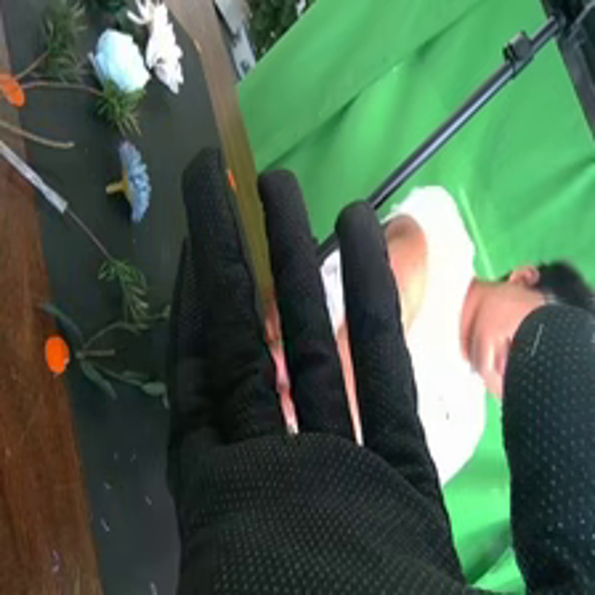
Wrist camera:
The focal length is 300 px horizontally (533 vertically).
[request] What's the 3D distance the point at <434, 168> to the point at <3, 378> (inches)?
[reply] I get 49.2 inches.
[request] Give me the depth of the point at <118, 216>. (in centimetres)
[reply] Approximately 23.5 centimetres.
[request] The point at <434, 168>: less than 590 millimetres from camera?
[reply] No
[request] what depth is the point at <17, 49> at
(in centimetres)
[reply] I'd say 19.6 centimetres.
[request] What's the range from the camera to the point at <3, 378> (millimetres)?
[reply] About 145 millimetres.
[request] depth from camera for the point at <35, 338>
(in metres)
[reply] It's roughly 0.161 metres from the lens.
